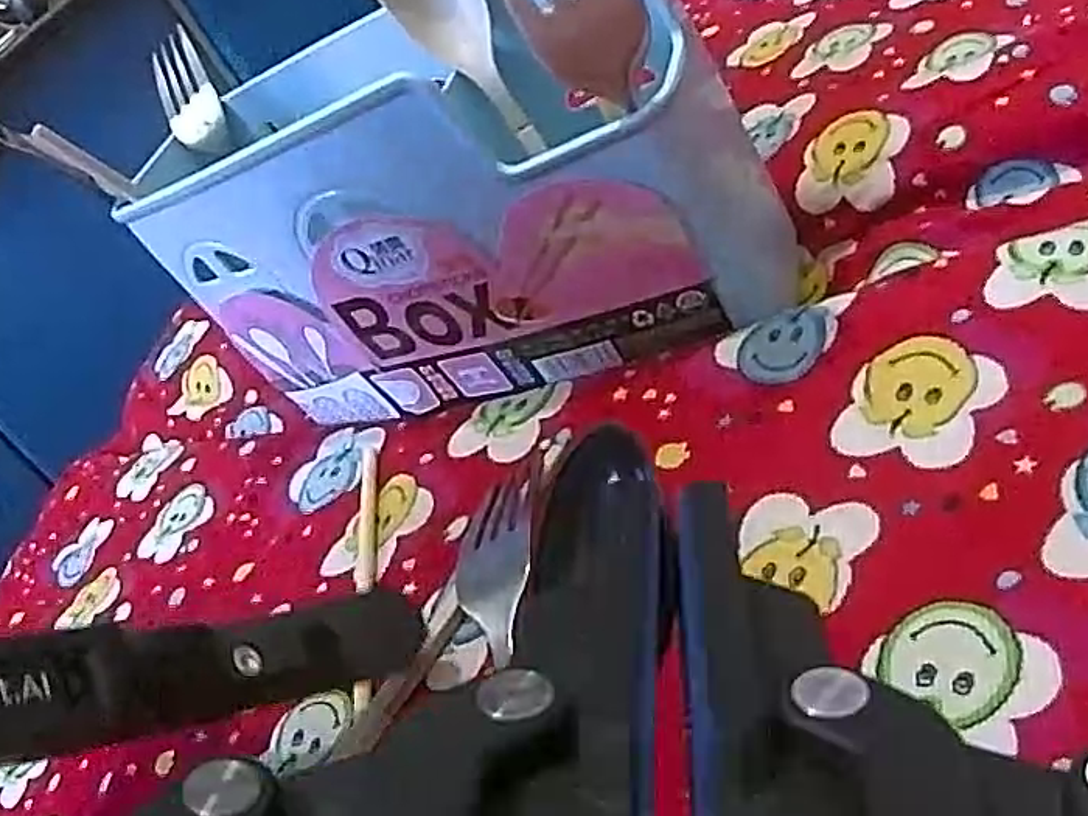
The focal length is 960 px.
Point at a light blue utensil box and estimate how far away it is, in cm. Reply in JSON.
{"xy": [383, 249], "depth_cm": 25.6}
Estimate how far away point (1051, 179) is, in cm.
26.5
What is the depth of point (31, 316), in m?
0.71
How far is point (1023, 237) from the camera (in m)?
0.23
